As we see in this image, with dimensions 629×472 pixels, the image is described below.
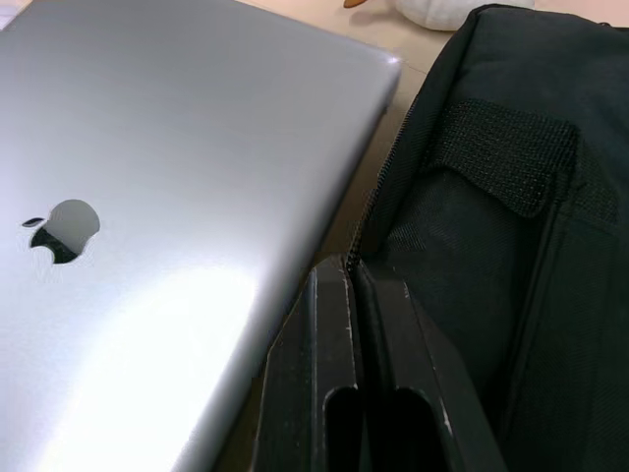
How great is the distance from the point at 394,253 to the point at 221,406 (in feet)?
0.207

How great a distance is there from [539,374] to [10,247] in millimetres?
167

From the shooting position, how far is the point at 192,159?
139mm

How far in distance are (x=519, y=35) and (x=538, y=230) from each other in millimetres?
90

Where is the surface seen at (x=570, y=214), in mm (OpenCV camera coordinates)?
(73, -6, 111)

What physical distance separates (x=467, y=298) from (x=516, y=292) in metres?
0.014

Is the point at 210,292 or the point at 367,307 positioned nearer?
the point at 367,307

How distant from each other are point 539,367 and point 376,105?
113mm

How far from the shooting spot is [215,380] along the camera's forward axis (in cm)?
10.6

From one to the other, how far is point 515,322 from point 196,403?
0.288 ft

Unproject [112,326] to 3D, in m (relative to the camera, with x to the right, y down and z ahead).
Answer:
(-0.062, 0.027, 0.114)

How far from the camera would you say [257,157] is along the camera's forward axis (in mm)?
140

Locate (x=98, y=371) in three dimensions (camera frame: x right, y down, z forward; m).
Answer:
(-0.063, 0.038, 0.109)

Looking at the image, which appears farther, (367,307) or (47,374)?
(47,374)

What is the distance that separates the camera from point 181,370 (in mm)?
108

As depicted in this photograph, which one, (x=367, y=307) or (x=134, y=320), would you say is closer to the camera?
(x=367, y=307)

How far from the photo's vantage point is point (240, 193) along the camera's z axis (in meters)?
0.133

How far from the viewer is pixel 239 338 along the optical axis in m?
0.111

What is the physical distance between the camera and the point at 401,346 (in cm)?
6.3

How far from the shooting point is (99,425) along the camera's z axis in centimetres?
10.2

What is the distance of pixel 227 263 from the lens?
12.2 centimetres
